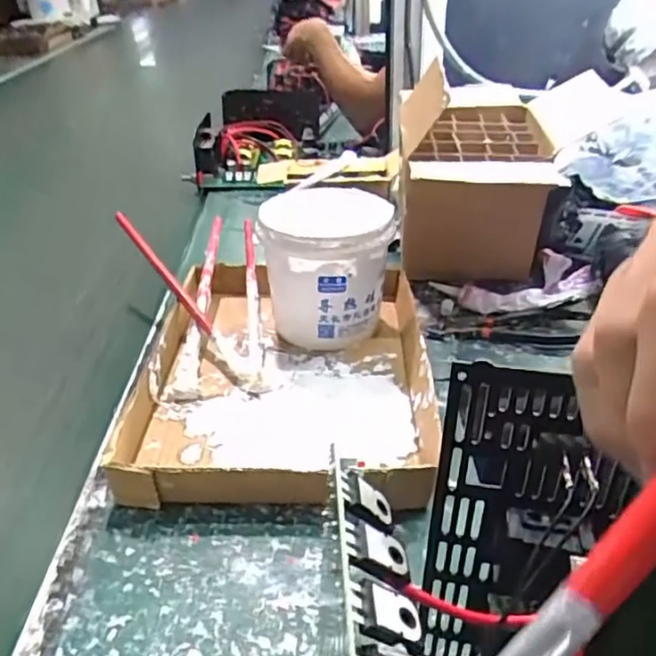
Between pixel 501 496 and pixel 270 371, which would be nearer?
pixel 501 496

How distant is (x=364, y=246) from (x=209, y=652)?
0.325 m

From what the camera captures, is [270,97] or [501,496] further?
[270,97]

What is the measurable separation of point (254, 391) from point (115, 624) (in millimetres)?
220

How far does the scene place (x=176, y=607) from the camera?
14.38 inches

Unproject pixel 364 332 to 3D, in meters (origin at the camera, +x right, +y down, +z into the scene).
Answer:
(0.034, 0.005, 0.592)

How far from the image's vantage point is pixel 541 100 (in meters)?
0.699

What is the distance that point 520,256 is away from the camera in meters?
0.663

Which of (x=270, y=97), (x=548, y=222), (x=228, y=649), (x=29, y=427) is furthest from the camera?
(x=29, y=427)

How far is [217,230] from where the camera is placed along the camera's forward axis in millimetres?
716

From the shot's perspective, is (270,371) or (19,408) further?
(19,408)

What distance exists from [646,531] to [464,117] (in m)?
0.644

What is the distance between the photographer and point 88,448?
2.069m

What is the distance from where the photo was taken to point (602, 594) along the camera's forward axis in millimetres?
131

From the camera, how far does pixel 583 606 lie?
131mm

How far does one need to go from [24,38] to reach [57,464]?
149.9 cm

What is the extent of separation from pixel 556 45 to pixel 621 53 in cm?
10.1

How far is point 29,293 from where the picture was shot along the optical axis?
6.613 ft

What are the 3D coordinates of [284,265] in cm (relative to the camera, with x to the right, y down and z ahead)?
(-3.8, -5.5, 54.9)

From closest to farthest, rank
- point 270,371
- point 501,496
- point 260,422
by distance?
point 501,496 < point 260,422 < point 270,371

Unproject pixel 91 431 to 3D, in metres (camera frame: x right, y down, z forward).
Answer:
(-0.799, 0.351, 2.074)

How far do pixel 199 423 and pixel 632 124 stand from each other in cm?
61.0

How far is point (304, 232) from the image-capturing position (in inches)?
25.13
